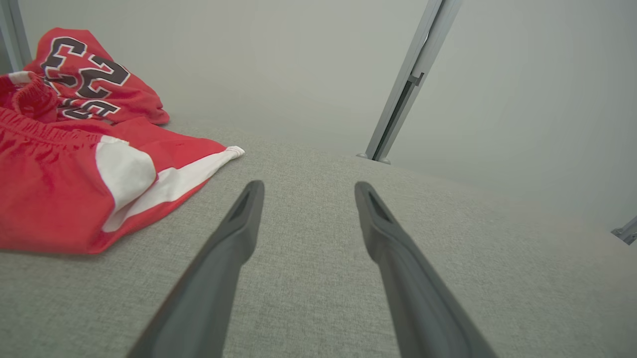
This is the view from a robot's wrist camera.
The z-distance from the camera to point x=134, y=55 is 62cm.
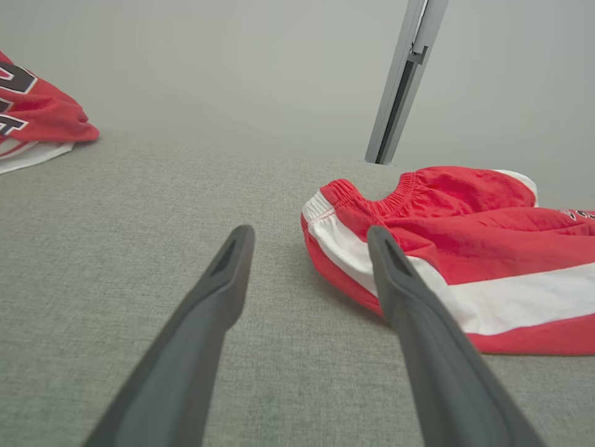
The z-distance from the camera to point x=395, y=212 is 26cm.
